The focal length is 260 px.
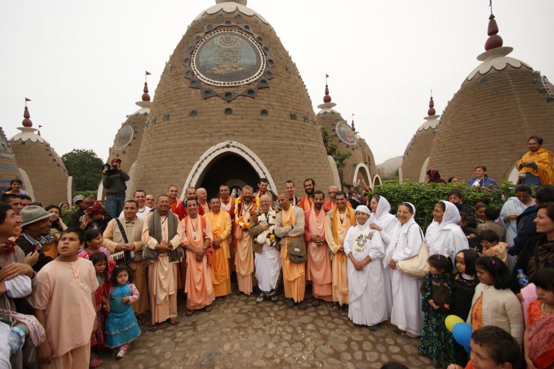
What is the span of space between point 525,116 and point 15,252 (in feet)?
42.2

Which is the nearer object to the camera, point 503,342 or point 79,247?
point 503,342

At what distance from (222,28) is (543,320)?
9814 millimetres

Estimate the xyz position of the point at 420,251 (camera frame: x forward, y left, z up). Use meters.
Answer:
(3.44, -1.87, -0.87)

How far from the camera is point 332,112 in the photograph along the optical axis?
73.8ft

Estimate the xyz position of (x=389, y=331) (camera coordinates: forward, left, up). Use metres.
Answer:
(3.70, -1.57, -2.06)

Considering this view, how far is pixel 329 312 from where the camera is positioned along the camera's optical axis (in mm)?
4259

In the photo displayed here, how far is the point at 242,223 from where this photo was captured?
189 inches

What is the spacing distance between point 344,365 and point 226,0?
11575 millimetres

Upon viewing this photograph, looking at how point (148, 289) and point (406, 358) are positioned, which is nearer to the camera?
point (406, 358)

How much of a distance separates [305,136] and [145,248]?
649cm

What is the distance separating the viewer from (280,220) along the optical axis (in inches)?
180

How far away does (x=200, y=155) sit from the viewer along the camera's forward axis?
25.9 ft

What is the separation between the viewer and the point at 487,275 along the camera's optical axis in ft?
7.94

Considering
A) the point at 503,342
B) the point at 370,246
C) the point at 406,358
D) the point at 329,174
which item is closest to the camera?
the point at 503,342

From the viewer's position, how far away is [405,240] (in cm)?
356

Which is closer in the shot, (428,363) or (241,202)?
(428,363)

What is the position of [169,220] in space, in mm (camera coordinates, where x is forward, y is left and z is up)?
(4127, 1703, -565)

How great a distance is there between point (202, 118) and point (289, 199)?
15.4 ft

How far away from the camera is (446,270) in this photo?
3020 mm

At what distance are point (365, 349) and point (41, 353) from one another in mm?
3359

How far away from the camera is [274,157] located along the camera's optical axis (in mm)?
8191

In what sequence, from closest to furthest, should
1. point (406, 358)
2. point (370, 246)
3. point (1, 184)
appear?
point (406, 358)
point (370, 246)
point (1, 184)
